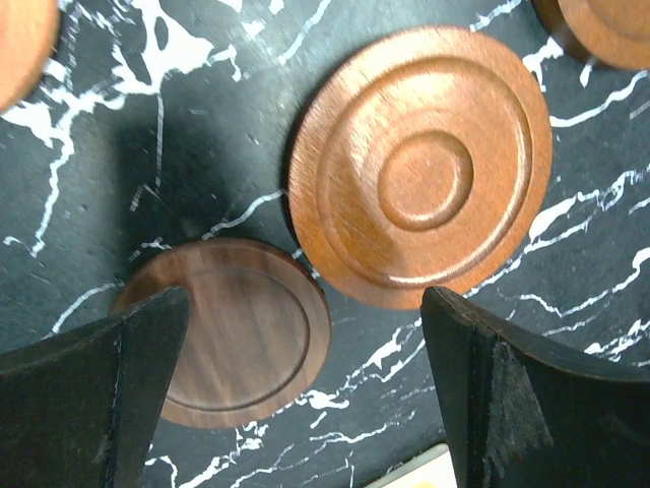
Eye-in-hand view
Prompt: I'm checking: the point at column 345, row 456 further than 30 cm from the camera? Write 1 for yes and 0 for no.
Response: 0

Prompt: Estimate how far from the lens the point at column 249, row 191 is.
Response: Around 15.0 cm

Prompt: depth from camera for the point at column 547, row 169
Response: Around 16.3 cm

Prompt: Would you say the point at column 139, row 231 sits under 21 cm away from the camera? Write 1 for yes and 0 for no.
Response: 1

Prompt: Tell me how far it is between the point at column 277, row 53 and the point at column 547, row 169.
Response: Around 11.6 cm

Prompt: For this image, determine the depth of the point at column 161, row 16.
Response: Around 12.4 cm

